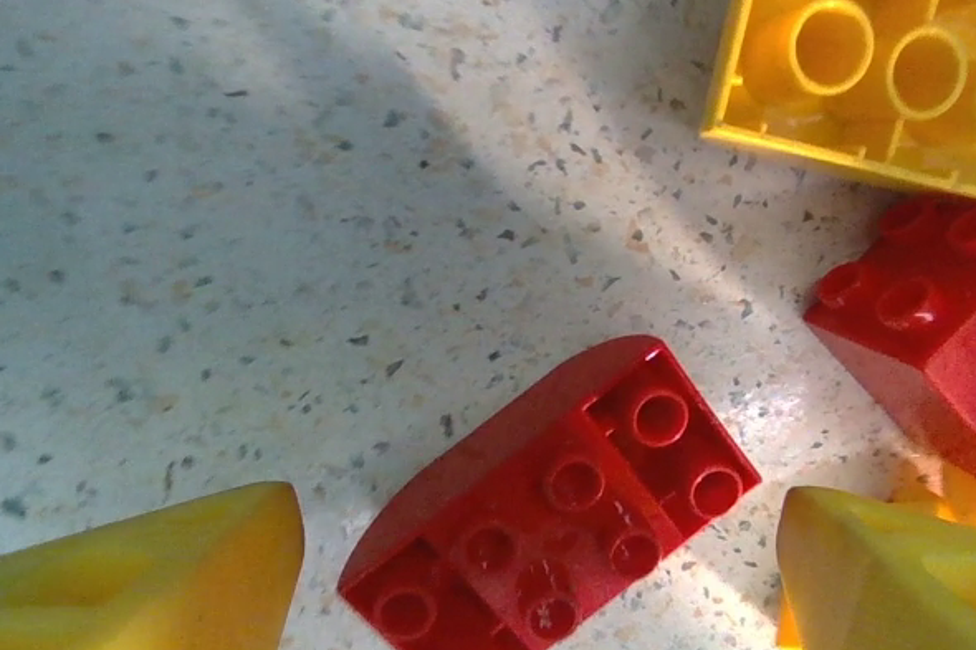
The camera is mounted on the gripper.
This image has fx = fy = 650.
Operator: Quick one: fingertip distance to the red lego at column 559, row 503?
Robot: 4 mm
